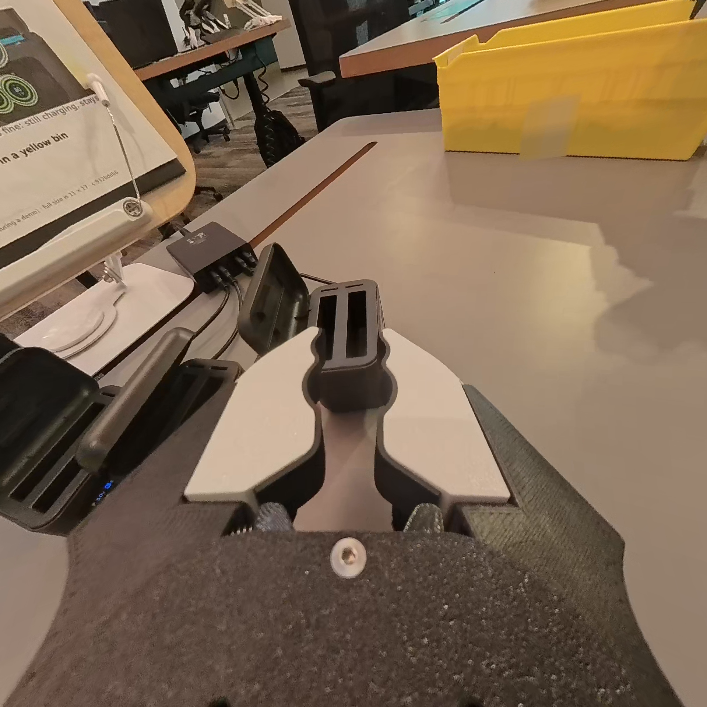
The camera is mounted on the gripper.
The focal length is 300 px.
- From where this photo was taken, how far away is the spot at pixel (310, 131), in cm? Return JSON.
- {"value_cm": 322.4}
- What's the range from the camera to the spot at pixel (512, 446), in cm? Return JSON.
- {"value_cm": 7.4}
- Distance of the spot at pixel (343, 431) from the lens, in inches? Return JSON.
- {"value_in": 7.5}
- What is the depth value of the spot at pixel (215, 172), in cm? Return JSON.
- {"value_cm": 300.2}
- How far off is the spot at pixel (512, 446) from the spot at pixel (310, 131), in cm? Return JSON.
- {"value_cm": 401.3}
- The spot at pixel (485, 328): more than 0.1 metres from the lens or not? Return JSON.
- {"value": true}
